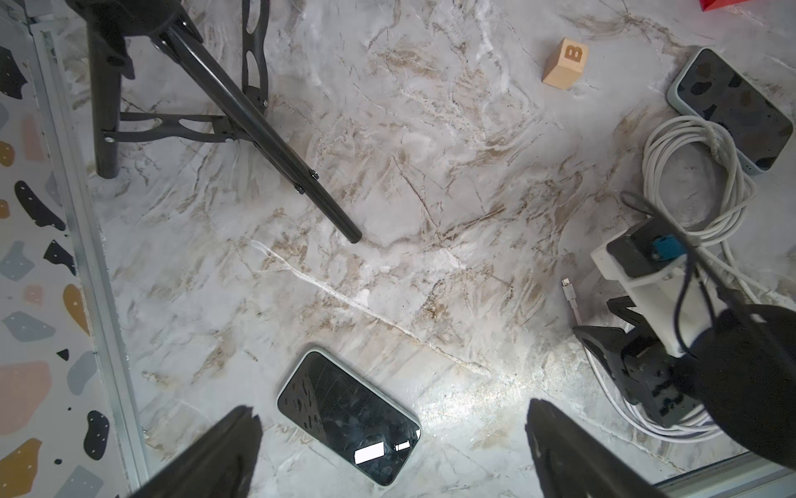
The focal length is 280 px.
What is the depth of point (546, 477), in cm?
8.4
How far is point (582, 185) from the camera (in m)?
0.329
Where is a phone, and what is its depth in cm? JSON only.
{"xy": [341, 410], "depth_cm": 29.2}
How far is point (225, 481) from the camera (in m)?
0.079
